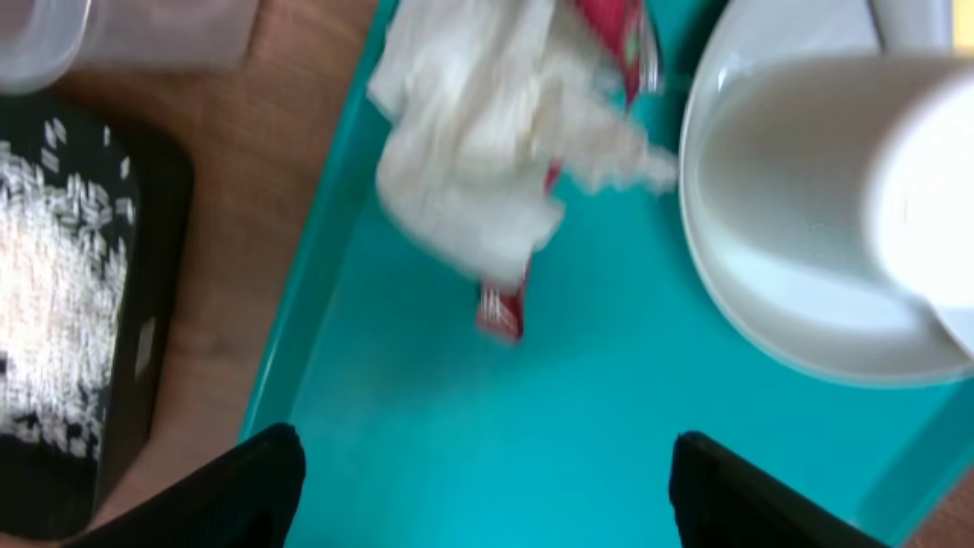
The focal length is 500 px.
If you pull the white plate at pixel (863, 337) toward the centre of the photo, on which side of it are you, right or left?
Answer:
left
If air were blown at the white plate at pixel (863, 337) from the outside inward toward the photo's middle, which way would the white plate at pixel (863, 337) be pushed, right or left?
Answer:
left
